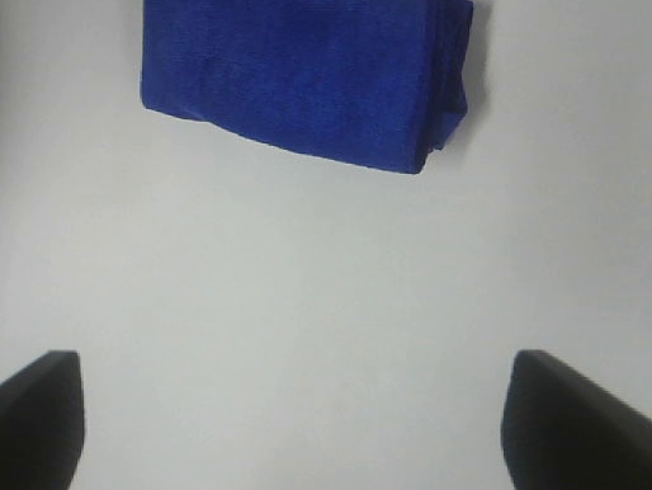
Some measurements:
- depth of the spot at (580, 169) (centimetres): 30.6
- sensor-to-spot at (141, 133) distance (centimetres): 37.8
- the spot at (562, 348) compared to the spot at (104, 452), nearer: spot at (562, 348)
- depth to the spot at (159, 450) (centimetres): 40.3
